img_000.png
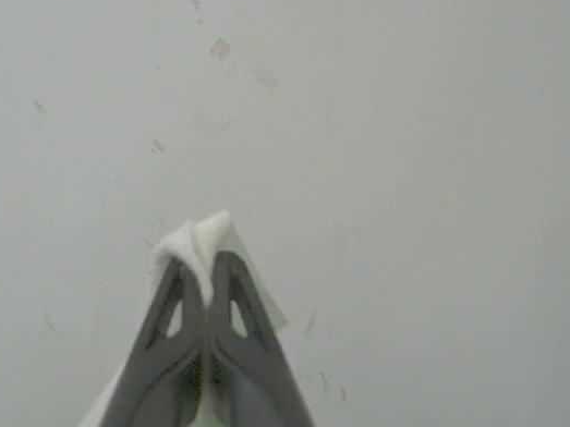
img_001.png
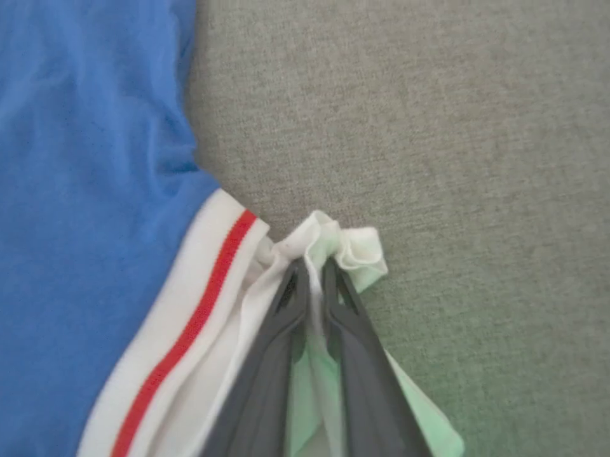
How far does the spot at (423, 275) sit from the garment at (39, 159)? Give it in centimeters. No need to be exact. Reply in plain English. The distance is about 14 cm.
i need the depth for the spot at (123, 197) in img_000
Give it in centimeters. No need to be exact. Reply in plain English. Roughly 48 cm from the viewpoint.
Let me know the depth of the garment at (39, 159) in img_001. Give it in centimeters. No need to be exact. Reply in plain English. Close to 11 cm.
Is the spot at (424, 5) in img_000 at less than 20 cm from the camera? no
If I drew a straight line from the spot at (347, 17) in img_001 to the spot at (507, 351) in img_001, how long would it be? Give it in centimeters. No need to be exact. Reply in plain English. Roughly 13 cm in a straight line.
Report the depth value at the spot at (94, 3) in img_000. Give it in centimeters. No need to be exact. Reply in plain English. Depth: 45 cm.
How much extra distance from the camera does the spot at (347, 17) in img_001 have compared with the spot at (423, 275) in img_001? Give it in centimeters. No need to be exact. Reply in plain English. Approximately 2 cm.
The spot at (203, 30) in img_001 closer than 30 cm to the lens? yes
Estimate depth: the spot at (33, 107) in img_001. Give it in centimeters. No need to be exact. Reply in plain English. Maybe 11 cm.
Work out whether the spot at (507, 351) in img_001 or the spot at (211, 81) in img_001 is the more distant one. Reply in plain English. The spot at (211, 81) in img_001.
